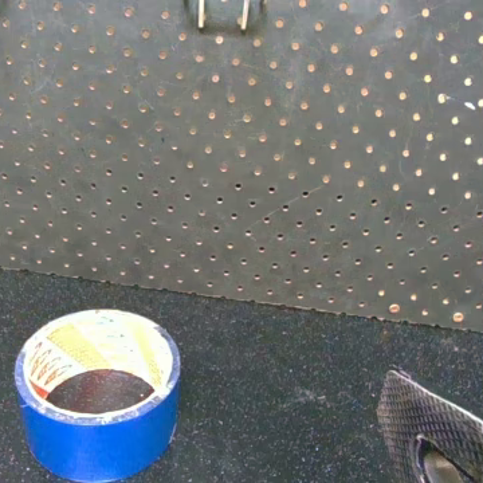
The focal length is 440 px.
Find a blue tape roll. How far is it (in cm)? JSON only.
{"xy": [90, 447], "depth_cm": 21.7}
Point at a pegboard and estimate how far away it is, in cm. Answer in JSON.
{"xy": [337, 160], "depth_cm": 32.3}
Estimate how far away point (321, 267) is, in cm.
36.3
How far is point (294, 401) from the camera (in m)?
0.283
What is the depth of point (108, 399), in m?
0.275
